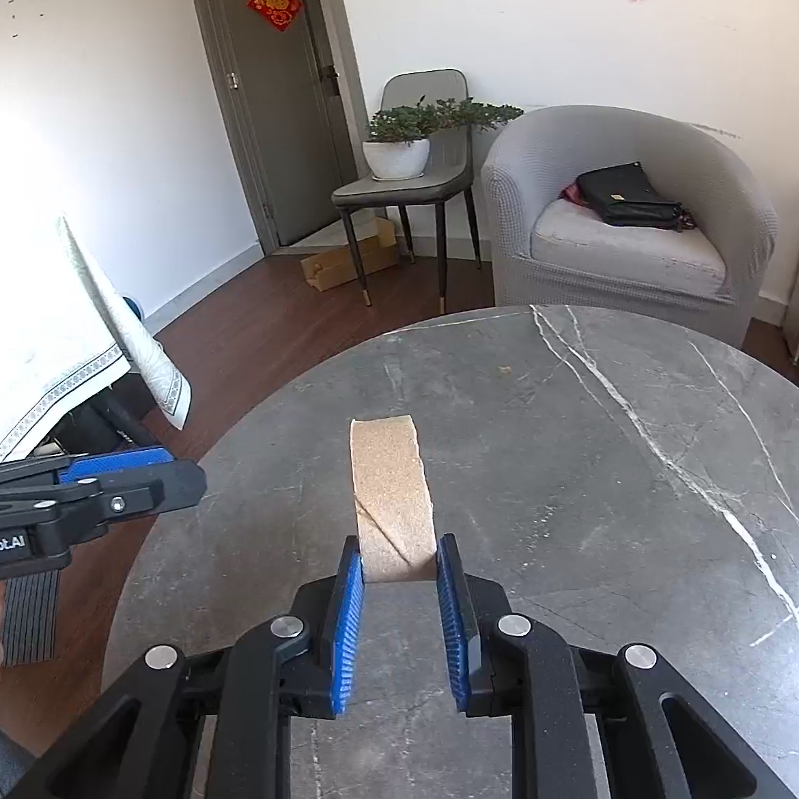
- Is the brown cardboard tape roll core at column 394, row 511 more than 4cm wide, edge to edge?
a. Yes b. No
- b
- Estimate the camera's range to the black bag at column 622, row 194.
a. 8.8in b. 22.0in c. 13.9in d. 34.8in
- d
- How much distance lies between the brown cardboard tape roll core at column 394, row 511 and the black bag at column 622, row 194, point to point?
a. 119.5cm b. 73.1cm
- a
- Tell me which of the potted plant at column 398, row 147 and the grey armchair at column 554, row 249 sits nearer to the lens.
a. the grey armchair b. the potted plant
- a
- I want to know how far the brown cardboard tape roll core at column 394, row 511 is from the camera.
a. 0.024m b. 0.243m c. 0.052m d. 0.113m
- d
